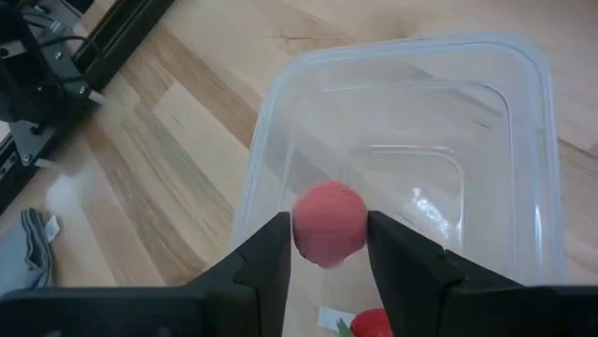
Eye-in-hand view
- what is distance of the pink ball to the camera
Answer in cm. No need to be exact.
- 10 centimetres
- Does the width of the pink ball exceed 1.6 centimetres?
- Yes
